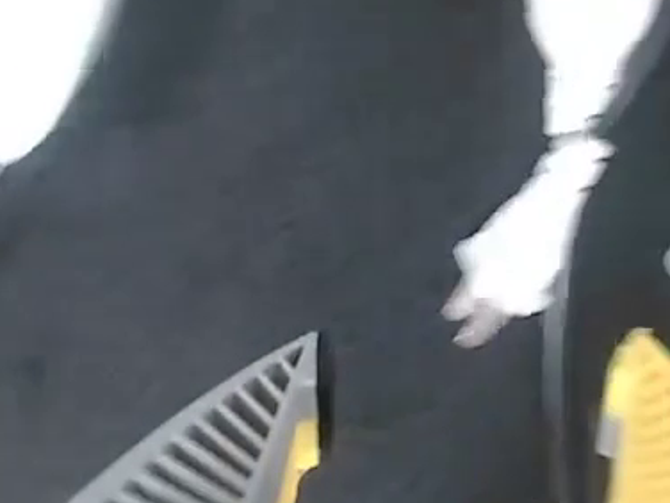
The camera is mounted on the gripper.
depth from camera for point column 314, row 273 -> 19.3cm
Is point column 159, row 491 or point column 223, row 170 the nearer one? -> Point column 159, row 491
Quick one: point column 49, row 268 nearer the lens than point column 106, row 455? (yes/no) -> Yes
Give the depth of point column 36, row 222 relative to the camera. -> 18.8cm
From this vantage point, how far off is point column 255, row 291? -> 19.5cm
